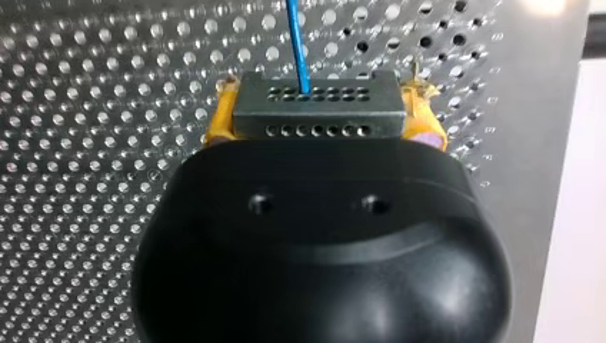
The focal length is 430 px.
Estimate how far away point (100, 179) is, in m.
0.36
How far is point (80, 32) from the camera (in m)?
0.31
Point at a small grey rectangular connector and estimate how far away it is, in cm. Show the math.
Position in the image: (352, 109)
Edge pixels: (236, 106), (402, 104)
Size in the image = sqrt((402 - 236)**2 + (106 - 104)**2) = 166 px
Real size ~ 4.7 cm
Depth = focal length * real size / size in the image = 430 * 4.7 / 166 = 12.2 cm
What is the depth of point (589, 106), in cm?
29.7
